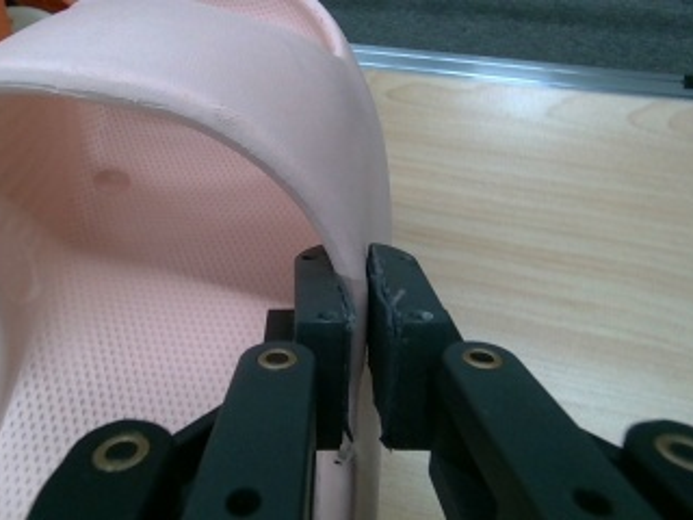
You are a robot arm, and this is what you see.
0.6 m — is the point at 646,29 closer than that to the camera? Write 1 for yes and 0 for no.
0
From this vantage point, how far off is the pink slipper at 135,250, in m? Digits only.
0.166
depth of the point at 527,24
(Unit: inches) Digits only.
46.9
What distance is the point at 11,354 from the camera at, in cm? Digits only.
12.1
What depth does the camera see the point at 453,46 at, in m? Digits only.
1.177
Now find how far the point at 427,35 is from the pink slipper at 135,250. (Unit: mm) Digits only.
1211
